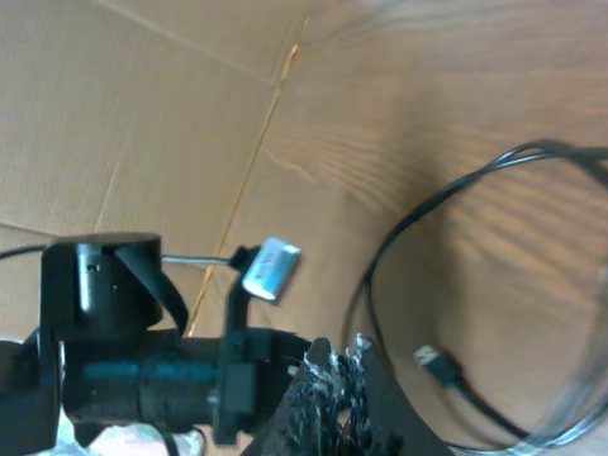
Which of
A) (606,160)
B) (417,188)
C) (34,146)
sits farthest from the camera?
(34,146)

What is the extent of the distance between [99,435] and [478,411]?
314 millimetres

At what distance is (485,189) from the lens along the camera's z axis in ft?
0.967

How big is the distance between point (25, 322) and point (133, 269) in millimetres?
630

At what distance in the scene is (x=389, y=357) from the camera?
335 millimetres

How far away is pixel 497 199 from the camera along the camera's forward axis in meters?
0.283

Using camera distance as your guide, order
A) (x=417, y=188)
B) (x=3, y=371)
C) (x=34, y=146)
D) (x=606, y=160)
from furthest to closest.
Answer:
(x=34, y=146)
(x=417, y=188)
(x=3, y=371)
(x=606, y=160)

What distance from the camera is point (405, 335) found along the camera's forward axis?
324 mm

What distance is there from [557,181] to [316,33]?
582 mm

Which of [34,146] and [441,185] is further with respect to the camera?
[34,146]

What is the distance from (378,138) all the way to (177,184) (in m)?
0.460

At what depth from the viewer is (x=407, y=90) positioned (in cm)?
42.0

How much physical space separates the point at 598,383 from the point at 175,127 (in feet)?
2.361

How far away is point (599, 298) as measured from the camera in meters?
0.207

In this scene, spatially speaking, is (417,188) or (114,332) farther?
(417,188)

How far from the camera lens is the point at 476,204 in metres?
0.298

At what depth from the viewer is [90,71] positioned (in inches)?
26.92

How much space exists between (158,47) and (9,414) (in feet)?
2.057

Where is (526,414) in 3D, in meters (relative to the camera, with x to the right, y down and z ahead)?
(0.127, 0.107, 0.224)

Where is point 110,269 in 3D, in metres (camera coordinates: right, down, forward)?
(-0.118, 0.025, 0.263)

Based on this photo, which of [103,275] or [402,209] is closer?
[103,275]

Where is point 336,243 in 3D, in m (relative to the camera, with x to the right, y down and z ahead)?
(0.037, 0.018, 0.458)

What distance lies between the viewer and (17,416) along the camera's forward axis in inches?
9.37
